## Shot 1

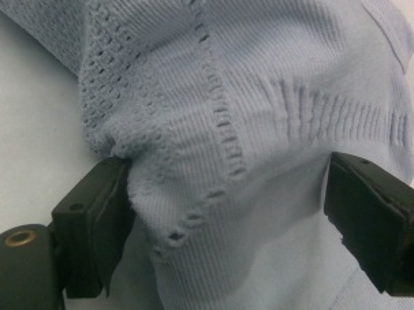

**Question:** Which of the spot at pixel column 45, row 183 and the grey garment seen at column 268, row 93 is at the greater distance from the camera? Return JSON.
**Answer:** {"estimate": "spot at pixel column 45, row 183"}

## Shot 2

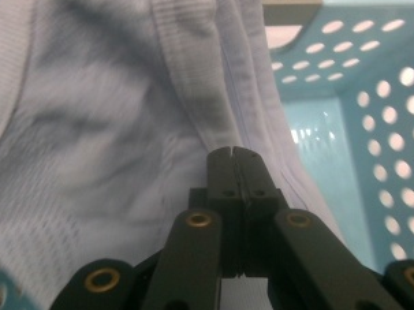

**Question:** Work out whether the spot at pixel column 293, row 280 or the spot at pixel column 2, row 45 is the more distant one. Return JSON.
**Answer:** {"estimate": "spot at pixel column 2, row 45"}

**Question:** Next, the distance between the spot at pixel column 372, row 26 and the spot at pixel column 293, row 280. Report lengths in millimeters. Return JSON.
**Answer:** {"estimate_mm": 122}

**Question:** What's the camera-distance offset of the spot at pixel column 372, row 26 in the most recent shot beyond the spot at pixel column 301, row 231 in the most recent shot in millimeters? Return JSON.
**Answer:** {"estimate_mm": 65}

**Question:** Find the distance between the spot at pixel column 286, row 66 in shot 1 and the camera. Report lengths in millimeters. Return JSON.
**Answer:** {"estimate_mm": 80}

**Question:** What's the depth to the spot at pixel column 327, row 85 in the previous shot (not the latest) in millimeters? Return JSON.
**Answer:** {"estimate_mm": 90}

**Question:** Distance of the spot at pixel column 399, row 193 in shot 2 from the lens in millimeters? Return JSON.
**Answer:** {"estimate_mm": 159}

